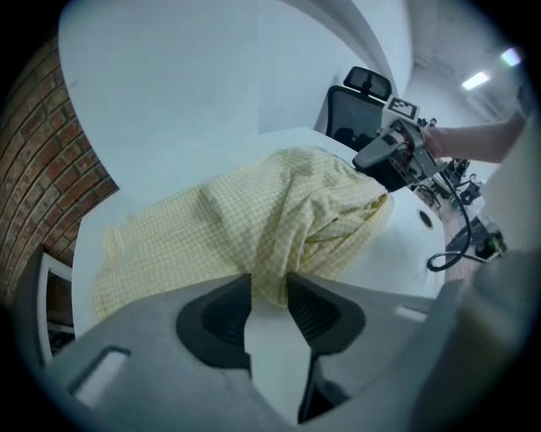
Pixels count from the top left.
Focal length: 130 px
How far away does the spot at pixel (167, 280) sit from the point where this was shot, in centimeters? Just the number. 11.9
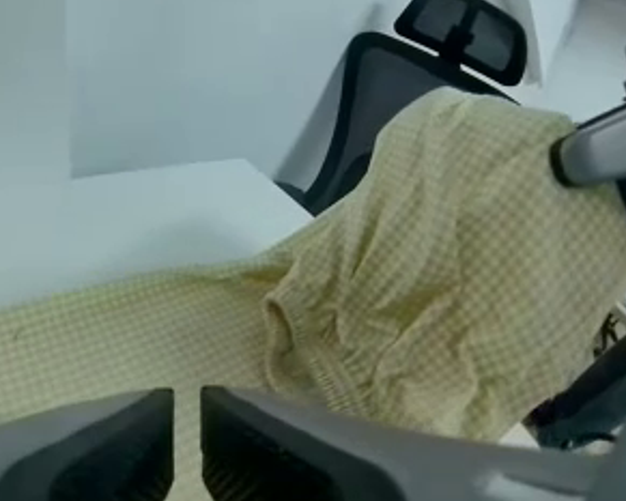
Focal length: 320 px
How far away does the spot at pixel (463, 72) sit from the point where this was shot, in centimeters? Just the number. 80.5
